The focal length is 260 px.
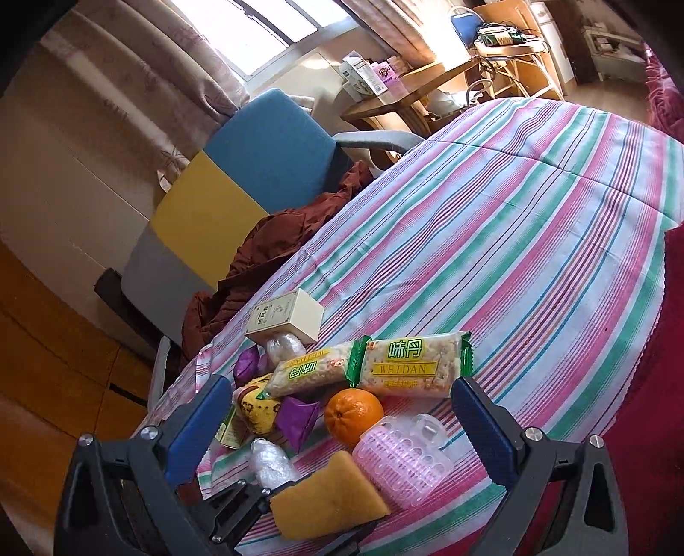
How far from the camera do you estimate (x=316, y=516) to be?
0.444 ft

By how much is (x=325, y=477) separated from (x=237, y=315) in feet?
1.387

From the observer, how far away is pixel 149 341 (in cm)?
109.7

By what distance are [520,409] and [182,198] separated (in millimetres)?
1117

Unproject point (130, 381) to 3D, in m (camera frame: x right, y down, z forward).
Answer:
(-1.198, 0.466, 1.086)

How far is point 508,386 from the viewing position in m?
0.156

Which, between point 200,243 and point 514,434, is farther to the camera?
point 200,243

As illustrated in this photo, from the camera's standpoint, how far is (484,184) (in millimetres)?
281

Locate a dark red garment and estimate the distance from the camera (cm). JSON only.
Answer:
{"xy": [274, 252], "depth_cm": 58.2}

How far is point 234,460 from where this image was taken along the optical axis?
285mm

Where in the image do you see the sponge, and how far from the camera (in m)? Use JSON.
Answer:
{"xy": [325, 501], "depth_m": 0.140}

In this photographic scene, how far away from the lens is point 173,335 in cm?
105.7

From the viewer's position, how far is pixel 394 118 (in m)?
1.012

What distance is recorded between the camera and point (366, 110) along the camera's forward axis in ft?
2.687

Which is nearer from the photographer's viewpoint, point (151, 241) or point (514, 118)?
point (514, 118)

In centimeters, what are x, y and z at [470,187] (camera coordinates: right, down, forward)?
(17.2, -15.0, 29.7)

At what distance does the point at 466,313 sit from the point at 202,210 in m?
0.976

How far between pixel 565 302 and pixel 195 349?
77.3 centimetres

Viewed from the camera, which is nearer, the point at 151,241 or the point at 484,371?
the point at 484,371
